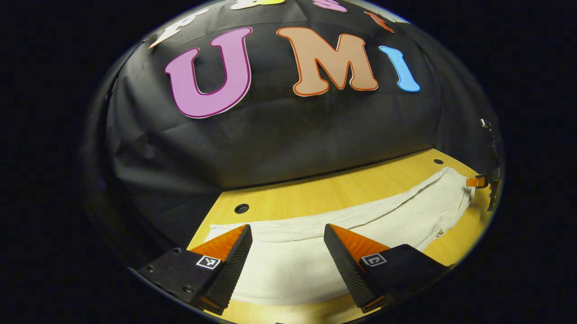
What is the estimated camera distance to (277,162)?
475 mm

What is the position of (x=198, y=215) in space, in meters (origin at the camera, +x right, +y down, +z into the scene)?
(-0.407, 0.255, 0.520)

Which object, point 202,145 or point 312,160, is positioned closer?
point 202,145

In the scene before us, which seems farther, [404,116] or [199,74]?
[404,116]

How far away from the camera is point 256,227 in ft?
1.15

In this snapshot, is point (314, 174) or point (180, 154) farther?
point (314, 174)

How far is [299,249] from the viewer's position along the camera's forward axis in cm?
26.1

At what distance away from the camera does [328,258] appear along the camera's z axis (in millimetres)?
224

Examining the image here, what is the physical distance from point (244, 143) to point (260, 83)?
20.7 cm

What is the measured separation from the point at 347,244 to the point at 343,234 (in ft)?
0.06

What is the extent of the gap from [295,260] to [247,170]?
348 mm

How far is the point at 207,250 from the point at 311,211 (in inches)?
13.32

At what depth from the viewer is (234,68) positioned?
287 millimetres

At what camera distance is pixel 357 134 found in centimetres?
45.9

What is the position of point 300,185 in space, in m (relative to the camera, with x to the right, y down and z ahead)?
(0.044, 0.084, 0.520)

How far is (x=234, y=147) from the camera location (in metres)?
0.42

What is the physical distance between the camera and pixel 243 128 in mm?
393
